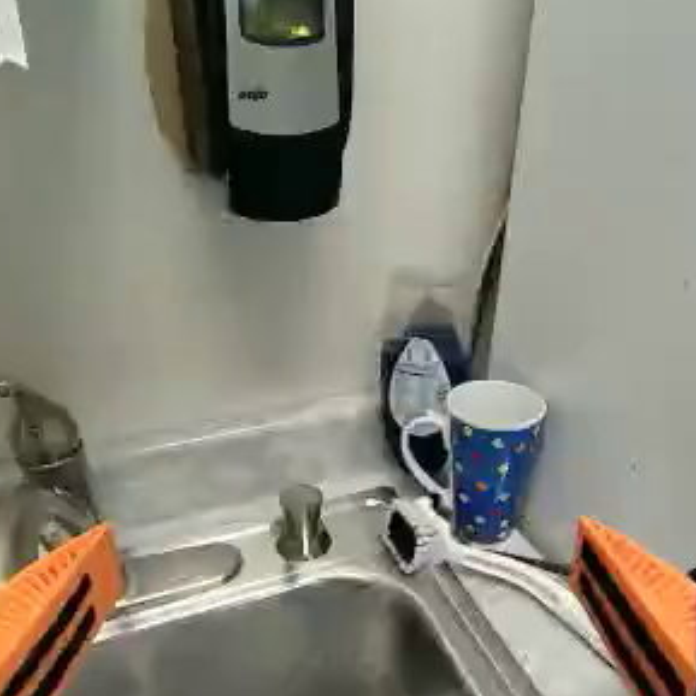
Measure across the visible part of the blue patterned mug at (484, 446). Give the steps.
Physical span ≈ 12.0 cm
Opposite edges: (449, 395), (522, 500)
Span in the image = √((522 - 449)² + (500 - 395)²) = 128 px
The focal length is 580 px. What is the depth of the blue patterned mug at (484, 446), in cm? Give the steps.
Depth = focal length · physical span / span in the image = 580 · 12.0 / 128 = 54.4 cm
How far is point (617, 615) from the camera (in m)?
0.15
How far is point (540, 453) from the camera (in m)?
0.55
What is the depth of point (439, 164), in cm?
55.0
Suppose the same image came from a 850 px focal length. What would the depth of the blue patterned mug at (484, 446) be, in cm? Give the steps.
Depth = focal length · physical span / span in the image = 850 · 12.0 / 128 = 79.7 cm
